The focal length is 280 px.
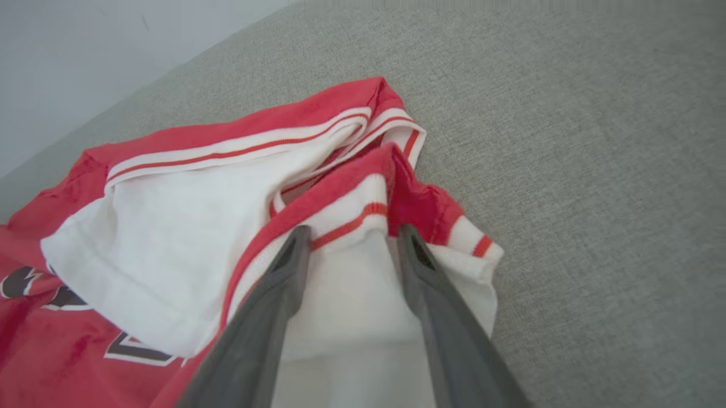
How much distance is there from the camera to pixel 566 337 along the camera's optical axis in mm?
99

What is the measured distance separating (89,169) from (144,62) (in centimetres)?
32.7

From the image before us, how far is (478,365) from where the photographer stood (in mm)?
61

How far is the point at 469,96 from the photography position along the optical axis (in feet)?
0.474

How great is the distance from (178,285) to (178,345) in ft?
0.081

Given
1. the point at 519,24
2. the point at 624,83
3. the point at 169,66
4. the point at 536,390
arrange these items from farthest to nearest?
the point at 169,66
the point at 519,24
the point at 624,83
the point at 536,390

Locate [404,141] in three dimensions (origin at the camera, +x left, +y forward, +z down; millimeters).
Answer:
(-19, 135, -41)

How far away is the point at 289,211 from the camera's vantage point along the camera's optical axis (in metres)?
0.113

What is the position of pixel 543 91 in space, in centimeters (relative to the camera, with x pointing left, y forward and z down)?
(-8.9, 13.5, -6.7)

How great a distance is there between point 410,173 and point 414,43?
10.4 centimetres

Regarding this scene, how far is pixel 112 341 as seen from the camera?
13.2 cm

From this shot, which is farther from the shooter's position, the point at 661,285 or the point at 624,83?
the point at 624,83

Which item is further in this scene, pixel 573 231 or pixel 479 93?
pixel 479 93

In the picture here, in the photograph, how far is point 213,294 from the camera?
0.365 feet

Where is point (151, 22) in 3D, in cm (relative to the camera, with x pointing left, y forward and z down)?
(28.8, 36.1, -27.5)

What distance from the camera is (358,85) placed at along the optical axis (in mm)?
144

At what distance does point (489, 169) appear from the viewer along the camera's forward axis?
127 millimetres

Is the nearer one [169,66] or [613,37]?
[613,37]

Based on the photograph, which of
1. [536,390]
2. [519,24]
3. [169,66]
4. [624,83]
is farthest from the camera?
[169,66]

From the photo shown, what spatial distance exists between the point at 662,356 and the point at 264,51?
28.9 cm

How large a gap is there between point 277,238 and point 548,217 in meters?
0.111

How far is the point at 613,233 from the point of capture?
0.348 ft

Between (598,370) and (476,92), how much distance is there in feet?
0.435
